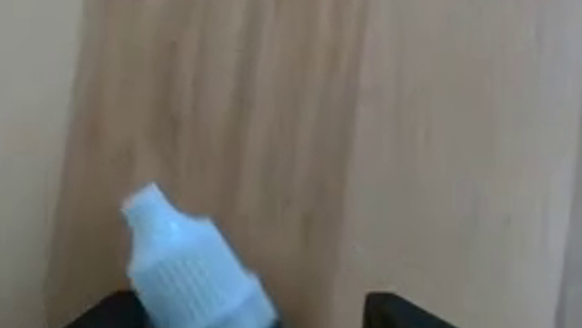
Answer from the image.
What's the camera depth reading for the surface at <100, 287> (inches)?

3.4 in

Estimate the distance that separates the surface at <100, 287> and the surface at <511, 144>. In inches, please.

2.5 in

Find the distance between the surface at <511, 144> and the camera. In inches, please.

4.3 in

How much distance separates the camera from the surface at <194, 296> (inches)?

3.2 in

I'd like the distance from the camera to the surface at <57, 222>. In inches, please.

3.4 in

